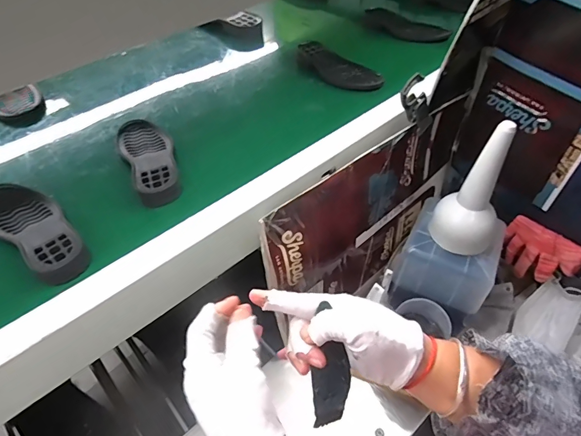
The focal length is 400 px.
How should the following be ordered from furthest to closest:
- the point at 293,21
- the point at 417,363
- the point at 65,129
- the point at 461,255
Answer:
the point at 293,21 → the point at 65,129 → the point at 461,255 → the point at 417,363

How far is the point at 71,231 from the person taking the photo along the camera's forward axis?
458 millimetres

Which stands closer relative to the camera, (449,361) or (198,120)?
(449,361)

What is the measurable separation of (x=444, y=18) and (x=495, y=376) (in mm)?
1013

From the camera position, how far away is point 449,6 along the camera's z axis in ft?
3.40

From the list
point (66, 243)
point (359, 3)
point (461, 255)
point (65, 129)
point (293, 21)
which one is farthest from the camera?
point (293, 21)

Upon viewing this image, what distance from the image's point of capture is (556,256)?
2.197ft

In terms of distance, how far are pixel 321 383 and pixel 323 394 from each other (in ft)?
0.04

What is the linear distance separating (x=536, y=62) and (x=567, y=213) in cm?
23.9

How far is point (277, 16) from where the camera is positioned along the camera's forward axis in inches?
58.24

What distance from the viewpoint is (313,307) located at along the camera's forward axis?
1.136 ft

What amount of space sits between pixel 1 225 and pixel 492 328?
738 millimetres

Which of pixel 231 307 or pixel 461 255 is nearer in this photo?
pixel 231 307

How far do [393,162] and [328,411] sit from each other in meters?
0.41

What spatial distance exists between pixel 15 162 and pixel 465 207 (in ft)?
2.16

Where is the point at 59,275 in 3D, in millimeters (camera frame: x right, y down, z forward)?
(-249, 62, 430)

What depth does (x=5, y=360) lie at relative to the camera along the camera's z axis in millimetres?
367

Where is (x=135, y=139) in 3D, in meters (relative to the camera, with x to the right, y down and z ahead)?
(-0.237, -0.120, 0.612)

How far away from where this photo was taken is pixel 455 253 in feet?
1.93

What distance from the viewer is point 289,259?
0.57m

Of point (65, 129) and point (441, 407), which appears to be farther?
point (65, 129)

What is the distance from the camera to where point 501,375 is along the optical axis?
31.6 cm

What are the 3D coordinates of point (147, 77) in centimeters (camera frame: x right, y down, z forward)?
(-27.5, -26.9, 76.9)
